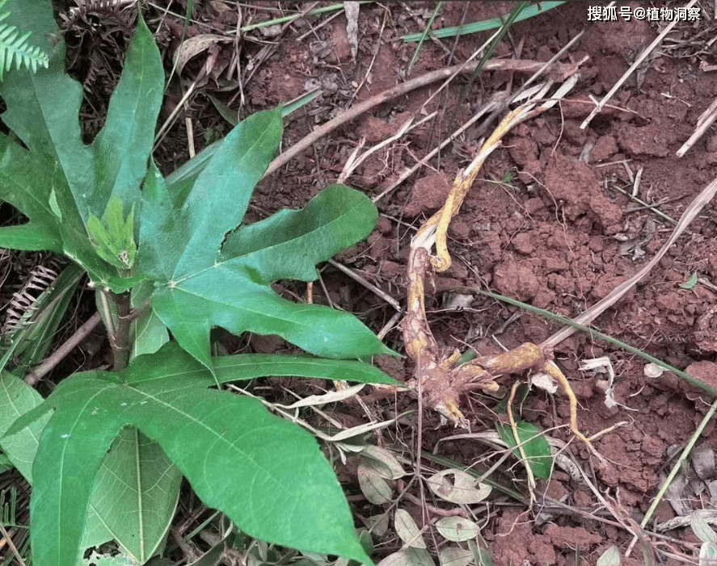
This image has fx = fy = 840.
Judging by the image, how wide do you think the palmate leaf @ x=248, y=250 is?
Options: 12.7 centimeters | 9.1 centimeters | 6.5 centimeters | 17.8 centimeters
17.8 centimeters
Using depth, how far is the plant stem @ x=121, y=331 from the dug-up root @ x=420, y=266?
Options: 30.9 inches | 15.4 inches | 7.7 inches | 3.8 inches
7.7 inches
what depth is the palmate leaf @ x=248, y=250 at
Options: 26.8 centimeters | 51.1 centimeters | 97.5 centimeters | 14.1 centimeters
51.1 centimeters
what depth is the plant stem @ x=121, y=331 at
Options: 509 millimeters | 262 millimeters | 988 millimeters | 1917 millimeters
509 millimeters
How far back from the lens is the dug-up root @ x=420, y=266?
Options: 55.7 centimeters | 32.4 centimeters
55.7 centimeters
